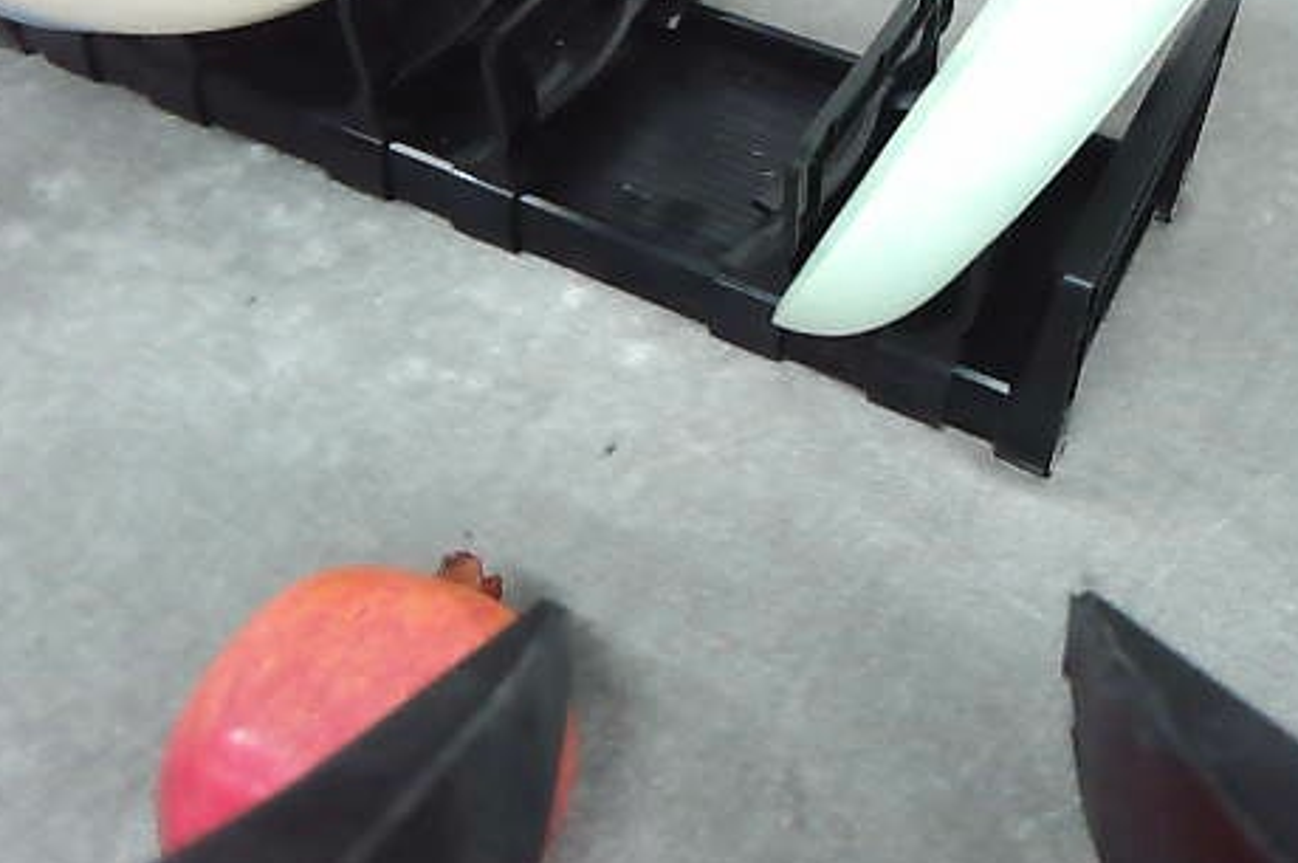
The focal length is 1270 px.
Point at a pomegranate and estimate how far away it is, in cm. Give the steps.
Pixel: (340, 689)
Edge pixels: (160, 778), (472, 555)
Size in pixels = sqrt((472 - 160)^2 + (778 - 555)^2) = 384 px
Real size: about 7.5 cm
Distance = focal length * real size / size in pixels = 1270 * 7.5 / 384 = 24.8 cm
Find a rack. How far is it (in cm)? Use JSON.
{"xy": [656, 111], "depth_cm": 42.3}
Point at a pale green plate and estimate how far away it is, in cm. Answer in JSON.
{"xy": [1079, 29], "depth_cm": 22.8}
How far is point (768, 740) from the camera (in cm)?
30.1
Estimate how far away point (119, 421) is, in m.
0.354
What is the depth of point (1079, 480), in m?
0.344
